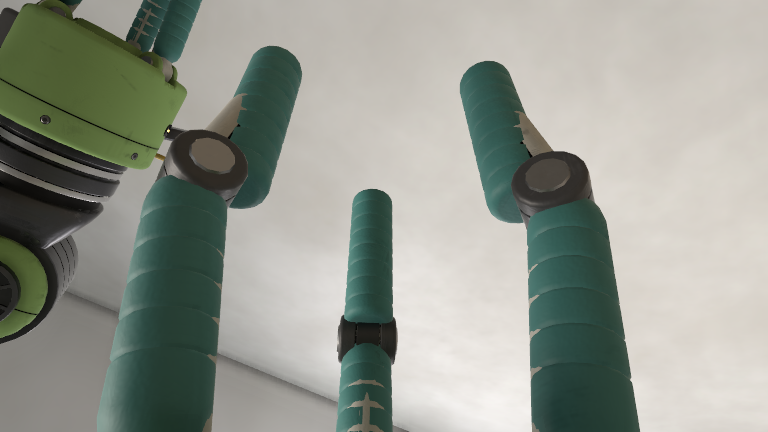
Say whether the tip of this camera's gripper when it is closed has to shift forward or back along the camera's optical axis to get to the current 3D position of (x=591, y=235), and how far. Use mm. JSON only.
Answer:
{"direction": "back", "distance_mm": 53}

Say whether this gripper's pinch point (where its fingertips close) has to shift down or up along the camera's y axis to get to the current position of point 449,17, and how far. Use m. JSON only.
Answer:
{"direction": "up", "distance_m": 0.269}

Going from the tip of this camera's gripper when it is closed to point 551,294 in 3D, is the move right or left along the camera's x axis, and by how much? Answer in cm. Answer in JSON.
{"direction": "right", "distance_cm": 2.8}

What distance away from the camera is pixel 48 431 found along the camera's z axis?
1.251 m

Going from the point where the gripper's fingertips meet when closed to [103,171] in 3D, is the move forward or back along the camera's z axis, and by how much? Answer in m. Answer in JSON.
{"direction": "forward", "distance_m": 0.113}

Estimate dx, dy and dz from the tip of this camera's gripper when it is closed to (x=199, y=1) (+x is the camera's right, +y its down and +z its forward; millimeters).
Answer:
(-98, -97, 117)

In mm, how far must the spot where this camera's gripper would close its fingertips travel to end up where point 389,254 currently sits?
33

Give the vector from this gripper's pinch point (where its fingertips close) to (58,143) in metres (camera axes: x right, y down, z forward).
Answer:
(-0.157, -0.016, 0.093)

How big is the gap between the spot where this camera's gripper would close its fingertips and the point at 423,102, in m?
0.660

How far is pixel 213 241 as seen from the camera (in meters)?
0.074

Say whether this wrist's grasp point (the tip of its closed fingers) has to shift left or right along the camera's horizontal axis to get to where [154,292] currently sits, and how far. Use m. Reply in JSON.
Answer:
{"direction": "left", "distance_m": 0.030}

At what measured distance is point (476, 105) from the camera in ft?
0.363

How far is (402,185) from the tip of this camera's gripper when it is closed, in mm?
770

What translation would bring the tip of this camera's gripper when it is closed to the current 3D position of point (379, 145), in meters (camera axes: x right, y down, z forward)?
(-0.007, -0.111, 0.712)

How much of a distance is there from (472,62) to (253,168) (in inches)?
26.48

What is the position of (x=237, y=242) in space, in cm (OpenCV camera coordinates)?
(-36.2, 6.6, 112.5)

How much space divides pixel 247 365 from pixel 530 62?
4.536 feet

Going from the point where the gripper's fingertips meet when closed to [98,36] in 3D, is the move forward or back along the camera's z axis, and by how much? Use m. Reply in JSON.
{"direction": "forward", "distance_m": 0.085}

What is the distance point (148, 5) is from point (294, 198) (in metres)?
0.718

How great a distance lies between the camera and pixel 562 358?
0.064 metres
